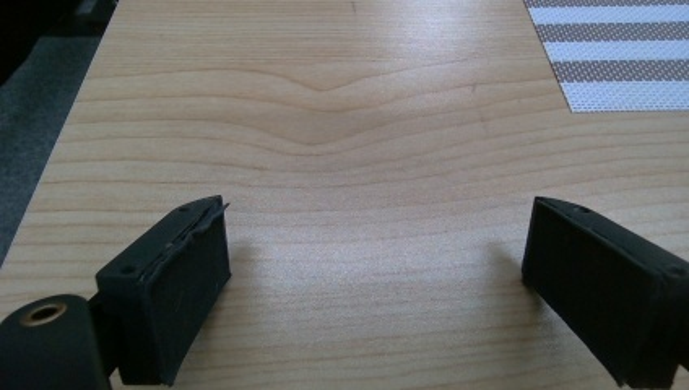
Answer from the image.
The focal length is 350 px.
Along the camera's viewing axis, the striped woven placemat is 13.9 cm out.
